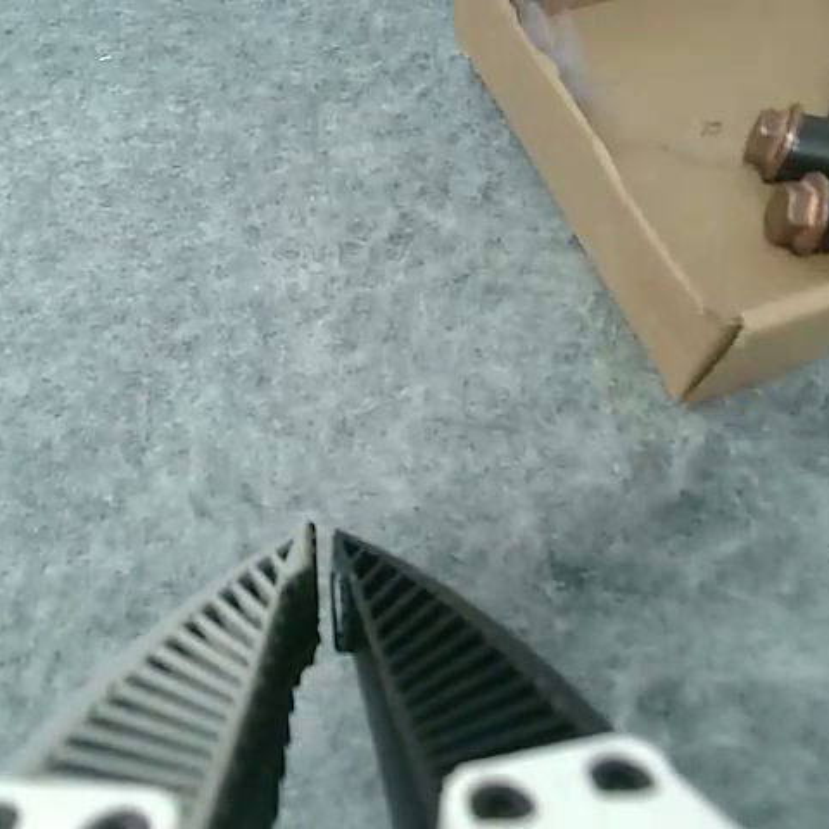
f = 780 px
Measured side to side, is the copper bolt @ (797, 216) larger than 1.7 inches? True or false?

false

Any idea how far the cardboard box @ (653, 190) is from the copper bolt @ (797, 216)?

1.7 inches

